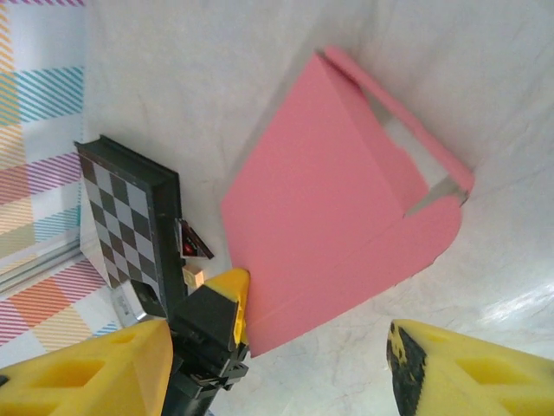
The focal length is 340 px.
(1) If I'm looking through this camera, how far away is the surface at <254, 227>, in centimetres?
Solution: approx. 30.4 cm
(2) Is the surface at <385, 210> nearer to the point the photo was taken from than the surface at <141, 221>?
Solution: yes
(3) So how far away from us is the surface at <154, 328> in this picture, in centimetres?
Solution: approx. 8.4 cm
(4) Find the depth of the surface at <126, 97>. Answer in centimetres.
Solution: approx. 43.6 cm
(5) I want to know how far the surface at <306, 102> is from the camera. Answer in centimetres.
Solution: approx. 23.9 cm
